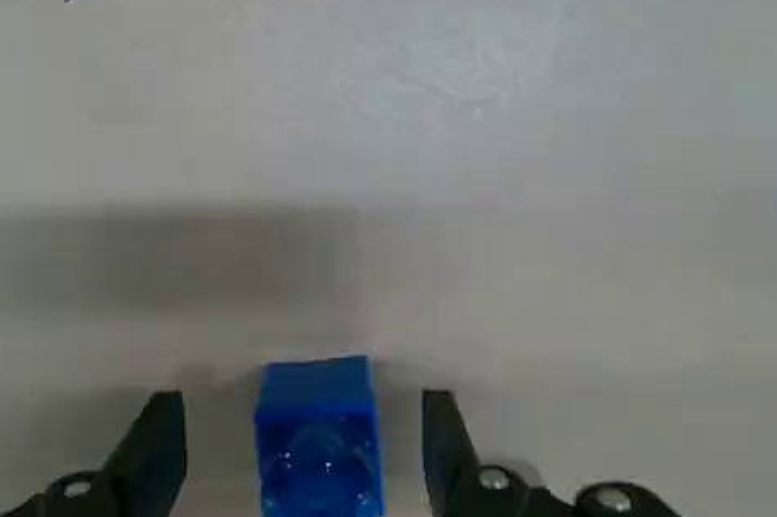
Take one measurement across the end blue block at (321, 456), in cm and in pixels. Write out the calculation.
Physical size ≈ 2.8 cm
Edge pixels: (258, 461), (380, 452)
Size in pixels = √((380 − 258)² + (461 − 452)²) = 122 px
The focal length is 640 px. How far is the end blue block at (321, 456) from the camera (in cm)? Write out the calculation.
Distance from the camera = focal length × physical size / size in pixels = 640 × 2.8 / 122 = 14.7 cm
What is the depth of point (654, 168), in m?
0.19
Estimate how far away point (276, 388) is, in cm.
16.1
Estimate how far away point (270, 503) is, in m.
0.13
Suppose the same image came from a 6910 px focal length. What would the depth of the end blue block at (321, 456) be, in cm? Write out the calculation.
Distance from the camera = focal length × physical size / size in pixels = 6910 × 2.8 / 122 = 158.6 cm
